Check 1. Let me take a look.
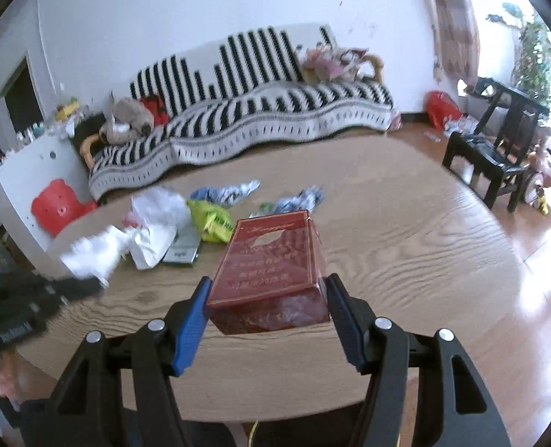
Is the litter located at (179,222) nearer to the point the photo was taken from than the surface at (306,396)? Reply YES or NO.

NO.

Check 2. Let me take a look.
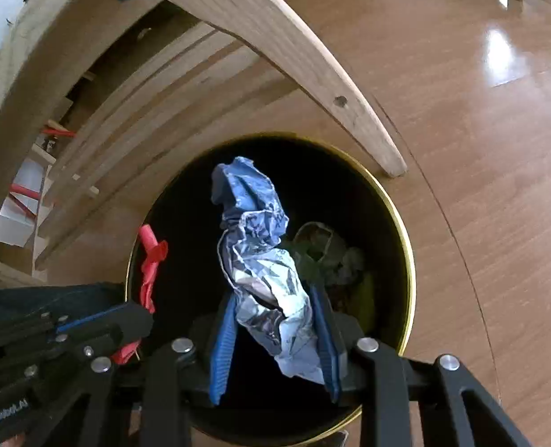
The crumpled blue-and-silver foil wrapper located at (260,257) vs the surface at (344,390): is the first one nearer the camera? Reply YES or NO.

NO.

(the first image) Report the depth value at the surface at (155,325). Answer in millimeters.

74

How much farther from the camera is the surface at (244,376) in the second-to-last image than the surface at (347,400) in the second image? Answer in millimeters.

128

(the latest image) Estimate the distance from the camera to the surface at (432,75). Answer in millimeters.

482

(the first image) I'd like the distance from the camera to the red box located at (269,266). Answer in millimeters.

119

